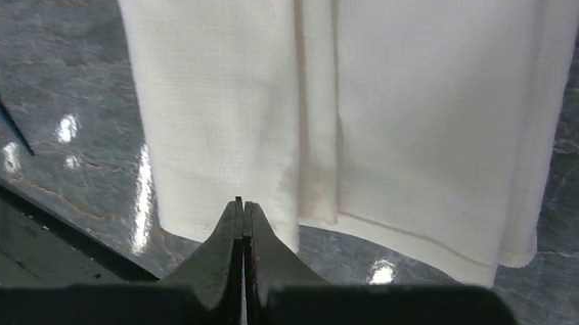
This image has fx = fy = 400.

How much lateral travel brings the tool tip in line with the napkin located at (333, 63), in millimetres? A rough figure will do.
32 to the right
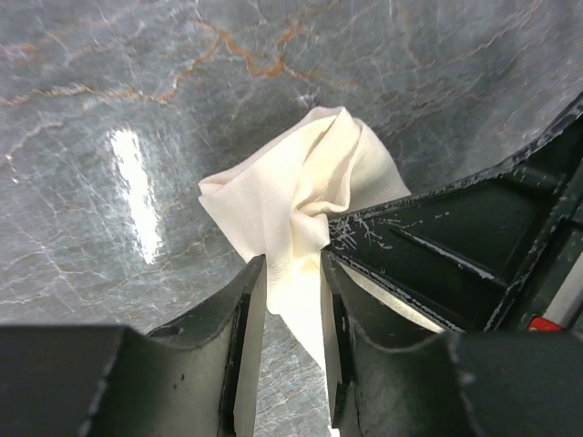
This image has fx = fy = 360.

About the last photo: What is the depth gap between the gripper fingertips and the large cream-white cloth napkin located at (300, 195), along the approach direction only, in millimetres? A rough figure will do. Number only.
30
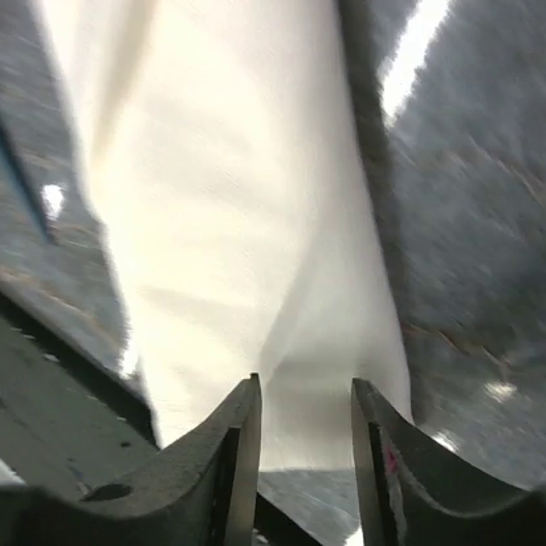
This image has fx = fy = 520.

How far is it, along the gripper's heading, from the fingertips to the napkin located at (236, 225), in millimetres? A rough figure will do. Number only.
35
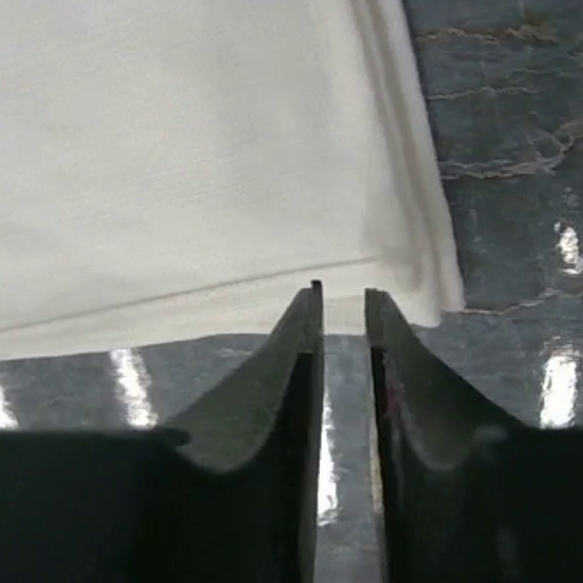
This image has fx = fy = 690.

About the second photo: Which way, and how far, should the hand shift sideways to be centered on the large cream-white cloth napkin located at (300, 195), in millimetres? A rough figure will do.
4 to the right
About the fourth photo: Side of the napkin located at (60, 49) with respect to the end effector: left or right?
left
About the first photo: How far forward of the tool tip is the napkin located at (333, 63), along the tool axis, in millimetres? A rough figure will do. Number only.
37
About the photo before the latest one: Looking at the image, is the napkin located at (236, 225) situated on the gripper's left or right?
left
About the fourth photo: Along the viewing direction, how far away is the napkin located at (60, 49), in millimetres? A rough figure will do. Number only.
168
